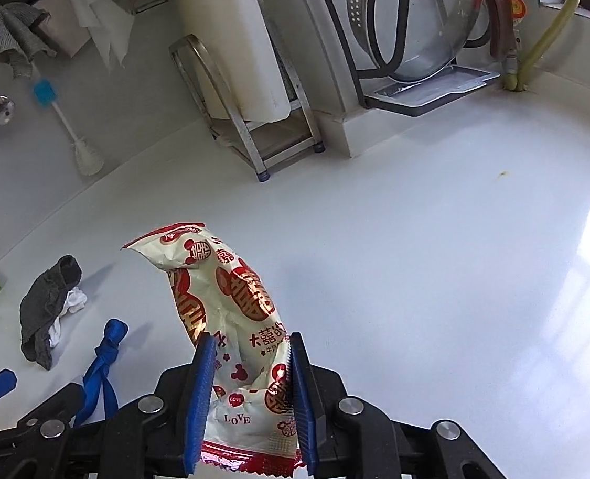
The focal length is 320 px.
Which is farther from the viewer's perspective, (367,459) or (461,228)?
(461,228)

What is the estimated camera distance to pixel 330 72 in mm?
277

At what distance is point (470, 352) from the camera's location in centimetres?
14.5

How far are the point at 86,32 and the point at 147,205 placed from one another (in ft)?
0.94

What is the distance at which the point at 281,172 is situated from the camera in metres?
0.34

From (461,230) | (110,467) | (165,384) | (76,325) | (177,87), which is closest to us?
(110,467)

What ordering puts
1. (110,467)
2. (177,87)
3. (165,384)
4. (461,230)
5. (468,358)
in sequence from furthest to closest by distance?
(177,87)
(461,230)
(468,358)
(165,384)
(110,467)

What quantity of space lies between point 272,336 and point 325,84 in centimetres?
26.2

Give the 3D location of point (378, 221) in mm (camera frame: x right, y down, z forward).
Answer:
(63, -14, 238)

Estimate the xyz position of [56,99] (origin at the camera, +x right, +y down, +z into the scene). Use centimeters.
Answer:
(-34.5, -22.5, 35.4)

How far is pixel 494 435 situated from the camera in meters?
0.11

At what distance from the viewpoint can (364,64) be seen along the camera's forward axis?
0.27m

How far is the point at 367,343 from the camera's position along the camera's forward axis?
168 mm

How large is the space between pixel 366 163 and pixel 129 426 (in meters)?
0.29

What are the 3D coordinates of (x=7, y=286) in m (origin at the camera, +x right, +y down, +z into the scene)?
(-0.511, 0.072, 0.403)

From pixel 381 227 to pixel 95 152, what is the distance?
44.0cm

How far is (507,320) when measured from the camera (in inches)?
5.85

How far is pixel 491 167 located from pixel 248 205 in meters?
0.23

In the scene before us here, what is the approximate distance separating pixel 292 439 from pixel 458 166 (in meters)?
0.26

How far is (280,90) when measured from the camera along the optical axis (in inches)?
8.56

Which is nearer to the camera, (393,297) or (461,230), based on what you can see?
(393,297)

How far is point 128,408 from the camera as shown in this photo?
0.06 metres

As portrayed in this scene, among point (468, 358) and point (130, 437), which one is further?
point (468, 358)
